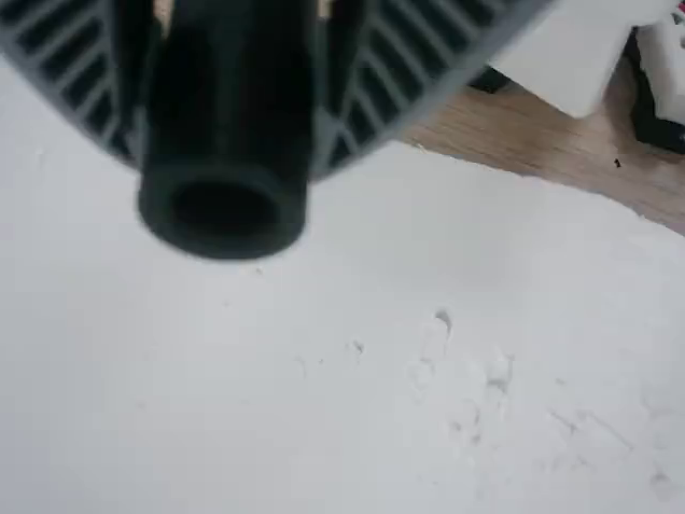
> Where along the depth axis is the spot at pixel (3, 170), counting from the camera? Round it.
~22 centimetres
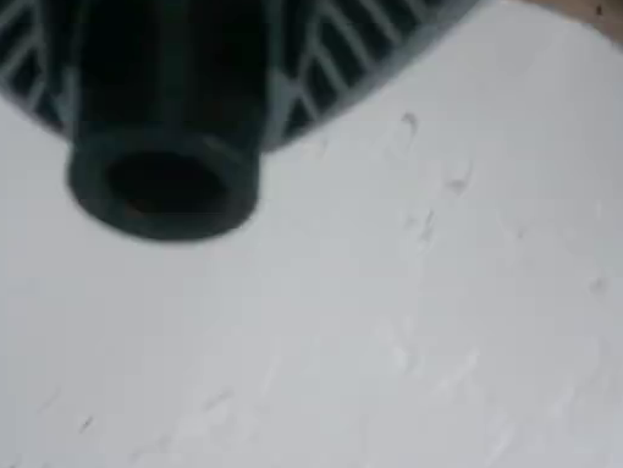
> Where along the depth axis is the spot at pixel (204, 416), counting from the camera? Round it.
~27 centimetres
